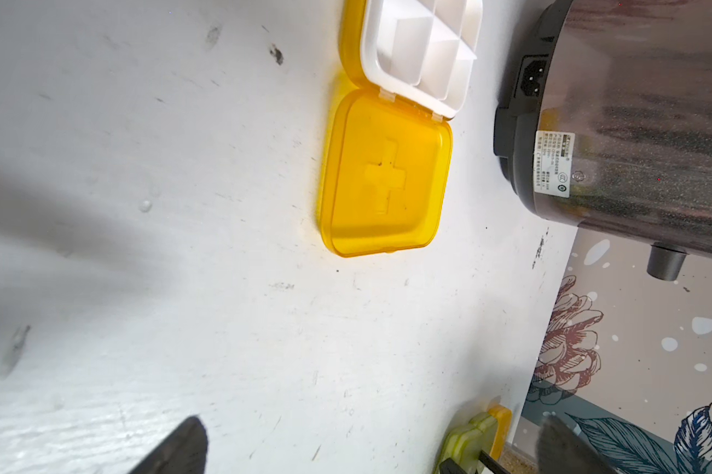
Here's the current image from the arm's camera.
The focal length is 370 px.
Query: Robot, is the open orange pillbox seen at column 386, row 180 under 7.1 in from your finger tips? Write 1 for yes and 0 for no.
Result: 1
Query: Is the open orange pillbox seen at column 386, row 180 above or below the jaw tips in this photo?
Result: above
